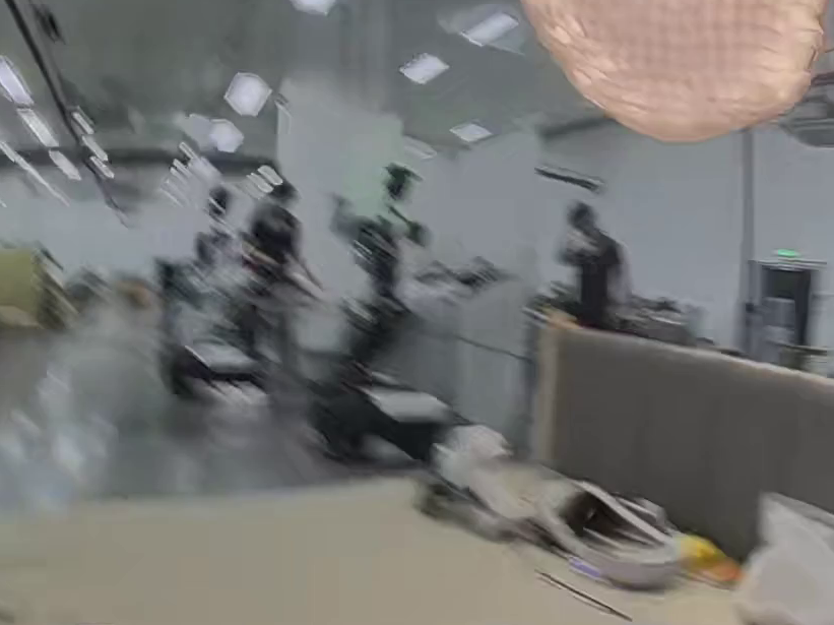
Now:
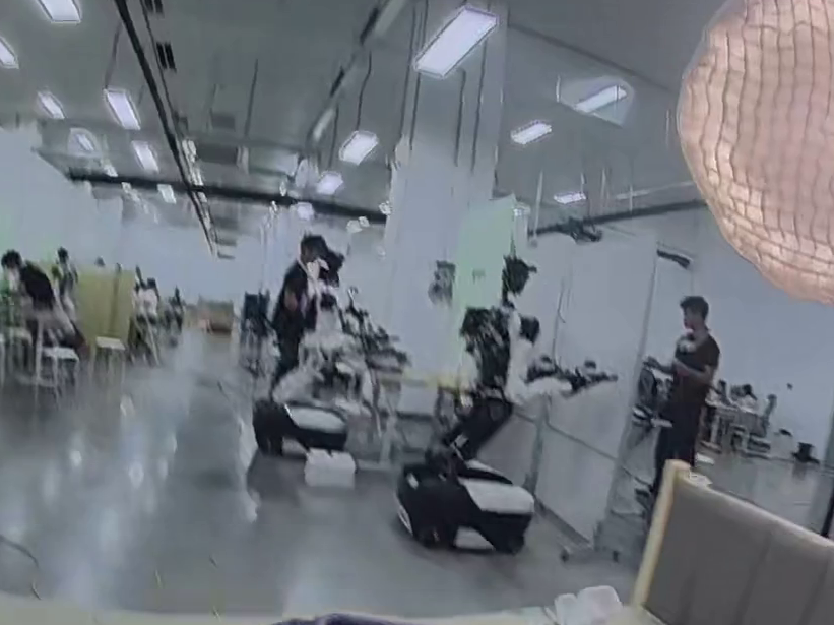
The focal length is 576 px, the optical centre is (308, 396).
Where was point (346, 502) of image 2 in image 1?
[263, 436]
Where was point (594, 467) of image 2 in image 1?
[504, 369]
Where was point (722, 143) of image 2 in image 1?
[566, 0]
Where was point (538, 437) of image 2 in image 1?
[451, 354]
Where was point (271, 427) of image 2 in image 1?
[178, 370]
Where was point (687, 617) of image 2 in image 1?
[591, 466]
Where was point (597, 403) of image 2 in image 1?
[498, 306]
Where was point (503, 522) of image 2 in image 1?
[413, 430]
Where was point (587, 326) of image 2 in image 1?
[481, 231]
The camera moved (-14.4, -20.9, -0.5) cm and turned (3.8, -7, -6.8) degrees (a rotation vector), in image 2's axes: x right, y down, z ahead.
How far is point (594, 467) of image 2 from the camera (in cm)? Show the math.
Same point in image 1: (504, 369)
Lens distortion: too large to triangulate
Depth: about 304.2 cm
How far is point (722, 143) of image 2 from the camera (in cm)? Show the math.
Same point in image 1: (566, 0)
Lens distortion: too large to triangulate
Depth: about 116.7 cm
